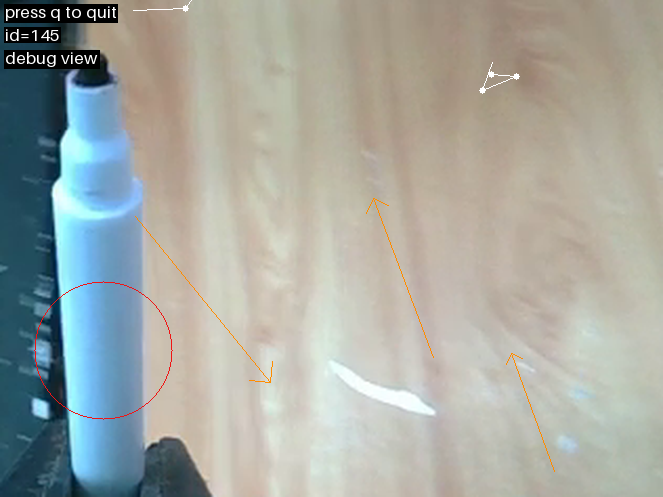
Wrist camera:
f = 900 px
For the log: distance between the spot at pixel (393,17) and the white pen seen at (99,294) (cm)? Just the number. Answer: 26.4
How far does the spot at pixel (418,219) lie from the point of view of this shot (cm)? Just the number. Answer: 30.5
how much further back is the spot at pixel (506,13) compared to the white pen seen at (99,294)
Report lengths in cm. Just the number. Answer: 23.0
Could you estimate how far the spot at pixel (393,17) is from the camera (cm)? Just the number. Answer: 33.8
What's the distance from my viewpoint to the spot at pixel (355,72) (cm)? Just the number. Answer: 33.5
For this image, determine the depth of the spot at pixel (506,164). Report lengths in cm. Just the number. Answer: 30.1
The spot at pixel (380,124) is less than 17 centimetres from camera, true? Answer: no
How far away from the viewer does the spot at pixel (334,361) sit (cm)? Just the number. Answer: 29.6
